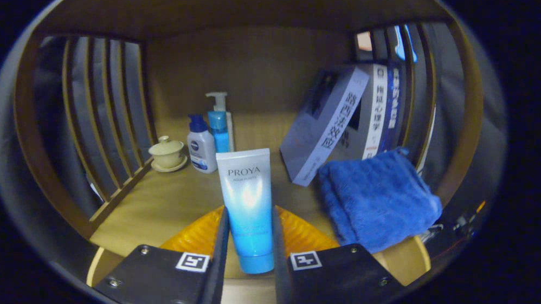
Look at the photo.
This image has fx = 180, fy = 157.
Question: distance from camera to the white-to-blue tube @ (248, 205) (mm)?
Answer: 125

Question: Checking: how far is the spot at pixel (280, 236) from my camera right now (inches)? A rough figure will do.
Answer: 4

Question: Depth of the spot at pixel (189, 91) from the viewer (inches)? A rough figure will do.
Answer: 14

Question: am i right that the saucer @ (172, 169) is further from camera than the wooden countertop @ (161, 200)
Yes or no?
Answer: Yes

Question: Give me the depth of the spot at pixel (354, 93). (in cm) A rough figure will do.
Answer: 25

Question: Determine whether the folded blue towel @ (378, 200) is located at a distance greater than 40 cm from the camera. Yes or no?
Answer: No

